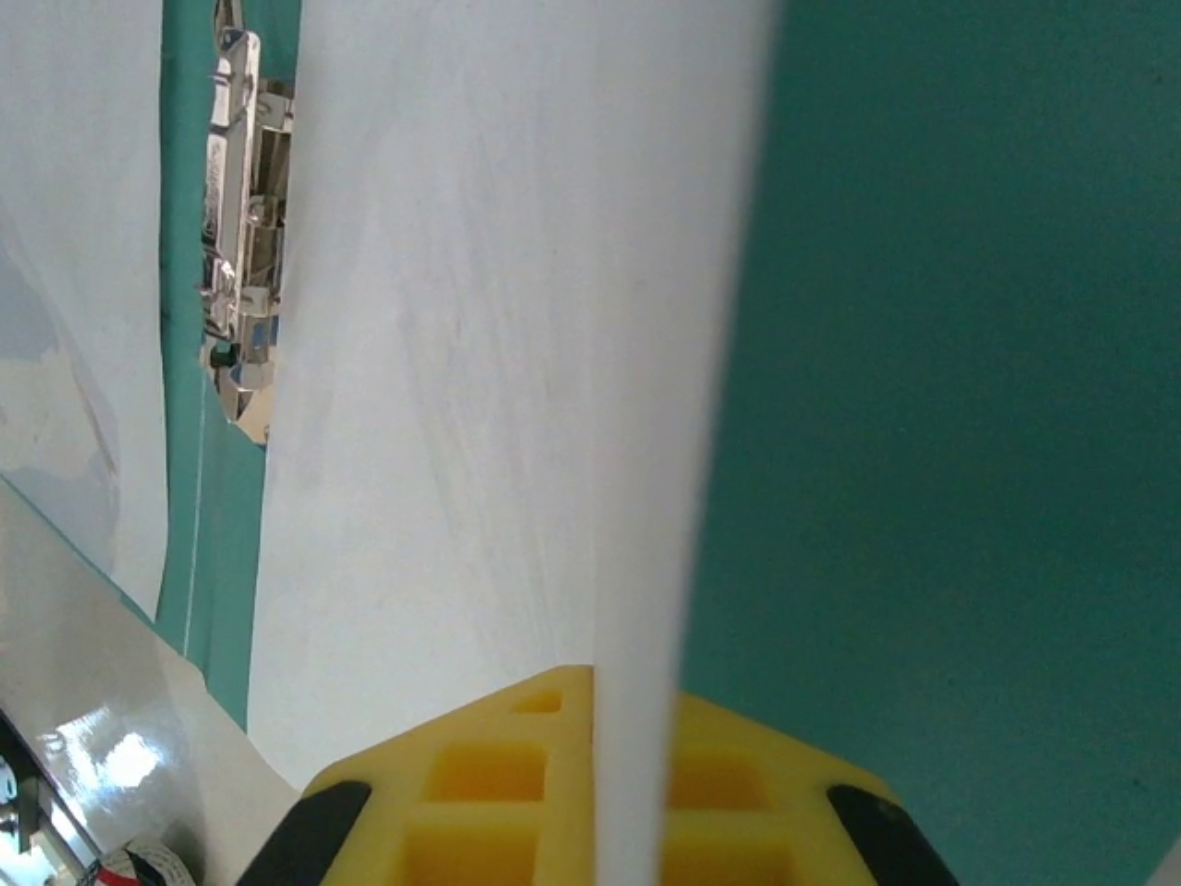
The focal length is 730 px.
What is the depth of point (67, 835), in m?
0.397
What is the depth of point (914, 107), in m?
0.105
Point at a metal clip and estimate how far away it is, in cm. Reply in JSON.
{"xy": [248, 148], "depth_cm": 16.6}
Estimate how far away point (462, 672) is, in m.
0.181
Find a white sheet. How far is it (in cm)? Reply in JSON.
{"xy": [80, 82], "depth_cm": 23.7}
